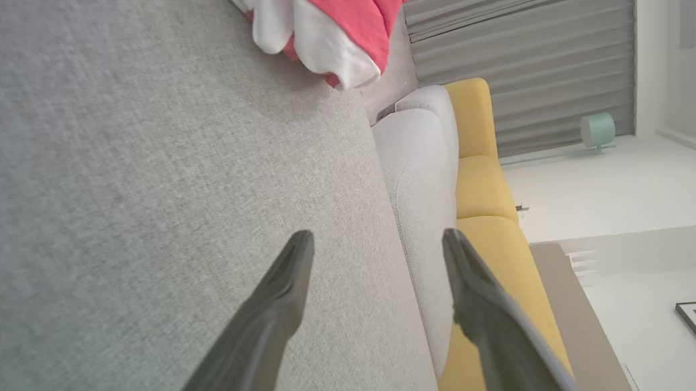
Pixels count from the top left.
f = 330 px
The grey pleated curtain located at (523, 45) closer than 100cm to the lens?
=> no
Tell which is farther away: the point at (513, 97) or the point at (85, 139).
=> the point at (513, 97)
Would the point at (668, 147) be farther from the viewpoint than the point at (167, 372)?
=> yes
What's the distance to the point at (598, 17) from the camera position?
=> 291cm
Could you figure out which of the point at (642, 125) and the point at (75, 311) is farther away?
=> the point at (642, 125)
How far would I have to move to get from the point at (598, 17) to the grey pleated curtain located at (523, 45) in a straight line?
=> 69cm
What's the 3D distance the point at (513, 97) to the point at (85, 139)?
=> 391cm
